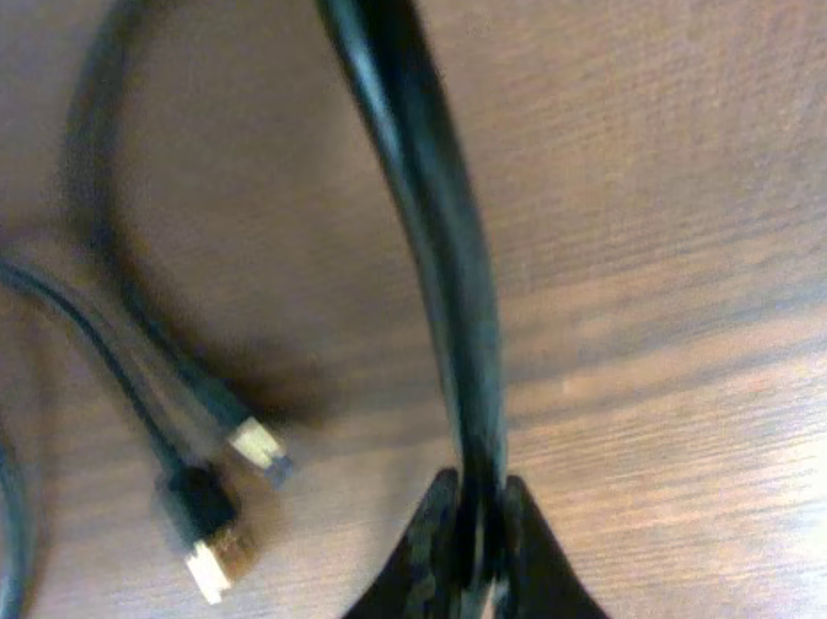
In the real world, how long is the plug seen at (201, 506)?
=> Probably 0.032 metres.
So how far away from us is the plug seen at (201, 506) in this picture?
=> The camera is 0.148 metres from the plug seen at (201, 506).
